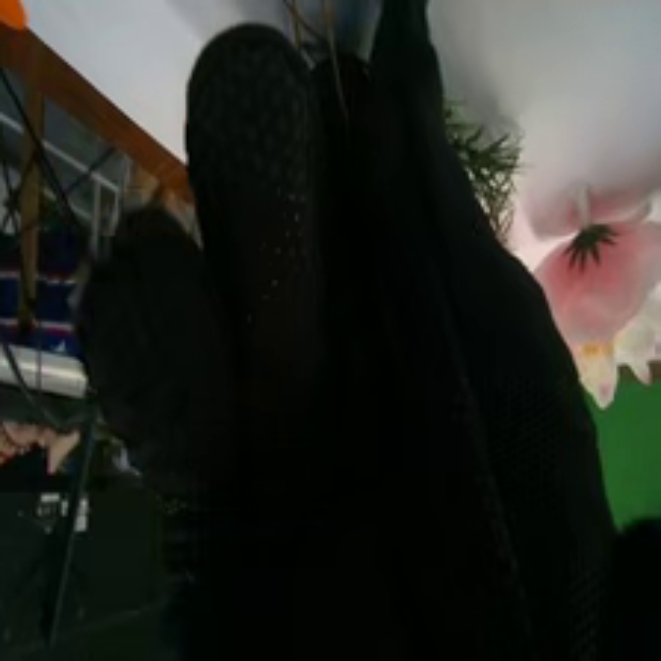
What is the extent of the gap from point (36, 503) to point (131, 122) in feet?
2.010

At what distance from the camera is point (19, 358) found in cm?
44.5

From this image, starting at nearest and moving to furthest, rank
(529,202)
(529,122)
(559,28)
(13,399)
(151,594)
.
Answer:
(559,28)
(529,122)
(529,202)
(13,399)
(151,594)

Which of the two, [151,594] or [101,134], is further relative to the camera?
[151,594]

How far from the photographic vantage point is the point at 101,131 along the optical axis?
13.4 cm

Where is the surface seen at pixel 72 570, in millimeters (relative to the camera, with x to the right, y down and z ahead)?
(-465, 243, 587)

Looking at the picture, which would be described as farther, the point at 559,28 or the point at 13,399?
the point at 13,399

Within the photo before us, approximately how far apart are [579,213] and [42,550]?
741 millimetres

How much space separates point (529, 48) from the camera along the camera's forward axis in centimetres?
10.3

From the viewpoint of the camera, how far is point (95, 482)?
25.39 inches

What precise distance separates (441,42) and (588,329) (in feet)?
0.308

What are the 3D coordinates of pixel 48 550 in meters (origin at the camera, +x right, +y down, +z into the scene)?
(-0.470, 0.206, 0.545)

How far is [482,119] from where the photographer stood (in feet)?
0.405

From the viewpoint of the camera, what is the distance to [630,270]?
0.431 feet

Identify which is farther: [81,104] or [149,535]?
[149,535]

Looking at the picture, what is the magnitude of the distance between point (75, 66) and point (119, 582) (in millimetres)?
726

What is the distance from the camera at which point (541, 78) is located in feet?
0.361

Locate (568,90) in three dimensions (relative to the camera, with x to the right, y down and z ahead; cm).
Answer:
(7.9, -4.5, 11.2)

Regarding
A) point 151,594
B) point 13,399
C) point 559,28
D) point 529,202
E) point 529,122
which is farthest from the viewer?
point 151,594

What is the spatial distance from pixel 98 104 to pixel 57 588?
59.4cm

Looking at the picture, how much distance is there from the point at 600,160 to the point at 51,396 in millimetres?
670

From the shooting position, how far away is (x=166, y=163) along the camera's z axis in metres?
0.145

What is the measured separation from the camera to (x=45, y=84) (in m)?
0.121
